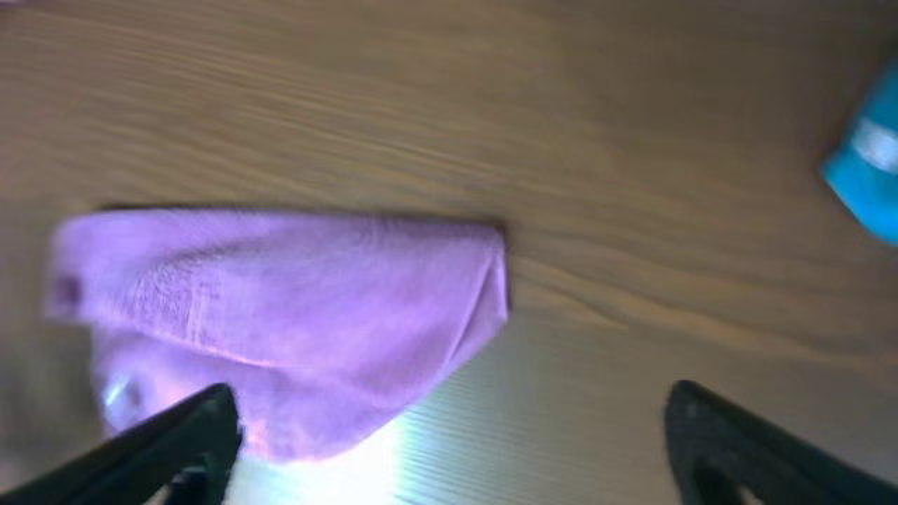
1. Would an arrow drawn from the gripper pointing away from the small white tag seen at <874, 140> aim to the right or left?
left
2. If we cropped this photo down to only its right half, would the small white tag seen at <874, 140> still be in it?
yes
